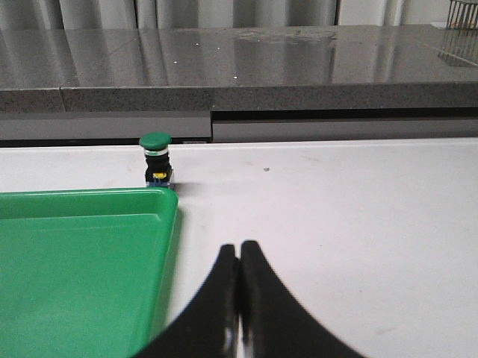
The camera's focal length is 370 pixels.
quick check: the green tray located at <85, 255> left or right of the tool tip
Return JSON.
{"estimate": "left"}
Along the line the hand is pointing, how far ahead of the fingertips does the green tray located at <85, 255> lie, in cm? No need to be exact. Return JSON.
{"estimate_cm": 22}
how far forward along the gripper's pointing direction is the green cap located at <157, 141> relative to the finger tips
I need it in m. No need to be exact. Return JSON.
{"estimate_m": 0.32}
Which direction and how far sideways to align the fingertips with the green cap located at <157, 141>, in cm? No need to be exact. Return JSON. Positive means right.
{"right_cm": -10}
